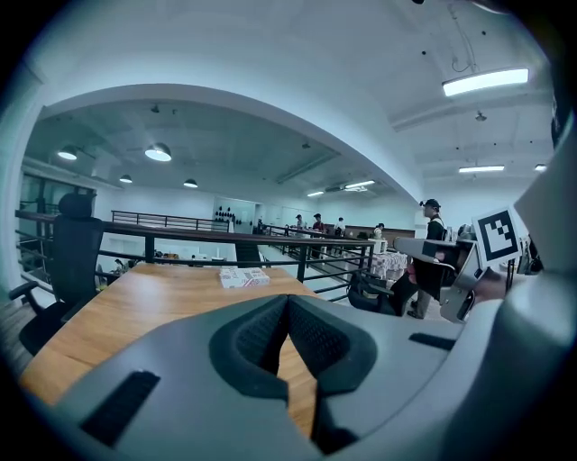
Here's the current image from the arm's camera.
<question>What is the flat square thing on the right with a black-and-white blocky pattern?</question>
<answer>A fiducial marker tag</answer>
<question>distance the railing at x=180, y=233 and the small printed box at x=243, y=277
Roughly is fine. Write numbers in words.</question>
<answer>sixty-one centimetres</answer>
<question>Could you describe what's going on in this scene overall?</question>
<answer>A gripper is poised over a wooden table in a bright, open indoor space with white walls and ceiling lights. Dark railings run beyond the table, and a black office chair sits to the left. Several people are standing in the background, including one in a dark cap on the right.</answer>
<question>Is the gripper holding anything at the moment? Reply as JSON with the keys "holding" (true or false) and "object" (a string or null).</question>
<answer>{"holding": false, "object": null}</answer>
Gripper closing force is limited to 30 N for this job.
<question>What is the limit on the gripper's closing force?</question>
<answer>The gripper's closing force is limited to 30 N.</answer>
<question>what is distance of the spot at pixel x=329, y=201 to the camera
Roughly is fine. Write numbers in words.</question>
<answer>eight hundred one centimetres</answer>
